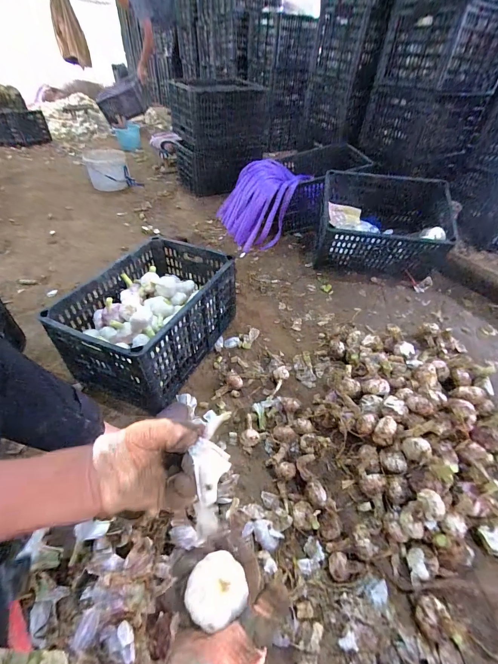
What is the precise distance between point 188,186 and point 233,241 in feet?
2.86

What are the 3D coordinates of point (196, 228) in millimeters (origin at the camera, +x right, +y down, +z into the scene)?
(-271, -536, 1533)

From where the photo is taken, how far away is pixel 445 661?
452 millimetres

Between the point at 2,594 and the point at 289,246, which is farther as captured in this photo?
the point at 289,246

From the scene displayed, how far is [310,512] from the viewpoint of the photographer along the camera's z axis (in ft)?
1.85

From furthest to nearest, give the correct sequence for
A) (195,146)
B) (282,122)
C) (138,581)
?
1. (282,122)
2. (195,146)
3. (138,581)

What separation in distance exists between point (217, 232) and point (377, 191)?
29.25 inches

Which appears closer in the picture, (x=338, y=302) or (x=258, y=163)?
(x=338, y=302)

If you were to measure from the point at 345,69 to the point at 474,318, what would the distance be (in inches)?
48.68

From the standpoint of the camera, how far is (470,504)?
0.54m

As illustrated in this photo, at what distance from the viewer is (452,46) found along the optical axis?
1.02m

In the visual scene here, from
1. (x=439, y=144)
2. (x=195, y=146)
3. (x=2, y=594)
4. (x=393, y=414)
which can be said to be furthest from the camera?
(x=195, y=146)

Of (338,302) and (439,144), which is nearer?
(338,302)

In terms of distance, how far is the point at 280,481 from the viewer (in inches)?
24.75

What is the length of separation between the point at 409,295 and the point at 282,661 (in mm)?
1064

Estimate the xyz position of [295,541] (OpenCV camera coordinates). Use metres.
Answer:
(0.087, 0.396, 0.562)

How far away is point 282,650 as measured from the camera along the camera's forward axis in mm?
458

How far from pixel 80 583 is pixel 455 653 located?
0.60 metres

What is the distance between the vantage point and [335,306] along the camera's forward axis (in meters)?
1.07

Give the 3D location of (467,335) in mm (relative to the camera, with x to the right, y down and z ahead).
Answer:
(726, 12, 990)

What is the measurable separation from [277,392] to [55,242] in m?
1.25

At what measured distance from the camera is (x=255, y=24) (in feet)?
5.62

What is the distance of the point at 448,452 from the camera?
57.9cm
